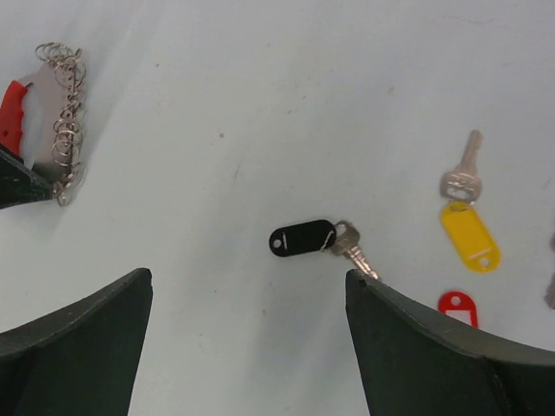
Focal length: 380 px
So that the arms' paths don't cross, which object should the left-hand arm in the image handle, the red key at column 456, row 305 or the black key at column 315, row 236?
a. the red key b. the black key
b
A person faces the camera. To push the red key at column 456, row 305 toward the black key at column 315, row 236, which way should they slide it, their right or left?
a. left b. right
b
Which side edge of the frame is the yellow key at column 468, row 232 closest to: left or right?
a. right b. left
a
